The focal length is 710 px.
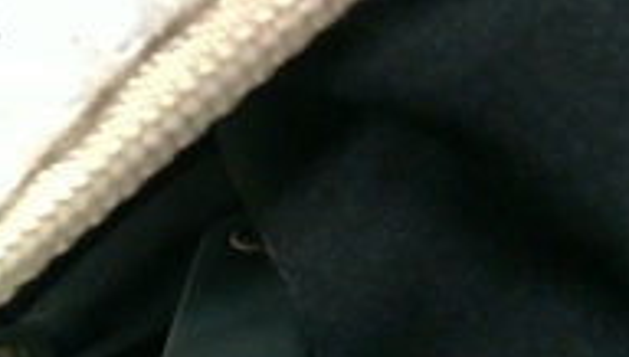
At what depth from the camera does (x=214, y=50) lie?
0.211ft

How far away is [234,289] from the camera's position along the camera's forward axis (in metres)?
0.079

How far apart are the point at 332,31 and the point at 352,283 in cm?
2.2

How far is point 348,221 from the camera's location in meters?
0.065

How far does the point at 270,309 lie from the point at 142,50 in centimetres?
2.9

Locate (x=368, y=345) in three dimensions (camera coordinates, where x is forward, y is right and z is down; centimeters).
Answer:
(6.3, 0.5, 1.4)

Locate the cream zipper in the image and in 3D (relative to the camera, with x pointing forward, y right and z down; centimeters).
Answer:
(296,14), at (5.7, -0.1, -1.3)

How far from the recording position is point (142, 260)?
96 millimetres

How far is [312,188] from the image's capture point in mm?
67

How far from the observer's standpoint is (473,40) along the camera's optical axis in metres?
0.054

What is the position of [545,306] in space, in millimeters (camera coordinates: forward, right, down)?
(57, 19, 11)

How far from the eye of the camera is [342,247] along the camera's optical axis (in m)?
0.065

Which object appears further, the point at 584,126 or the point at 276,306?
the point at 276,306

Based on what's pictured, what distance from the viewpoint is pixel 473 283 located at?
0.060 meters

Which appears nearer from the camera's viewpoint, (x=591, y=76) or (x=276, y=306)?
(x=591, y=76)

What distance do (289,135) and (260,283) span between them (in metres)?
0.019

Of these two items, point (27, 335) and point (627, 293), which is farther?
point (27, 335)
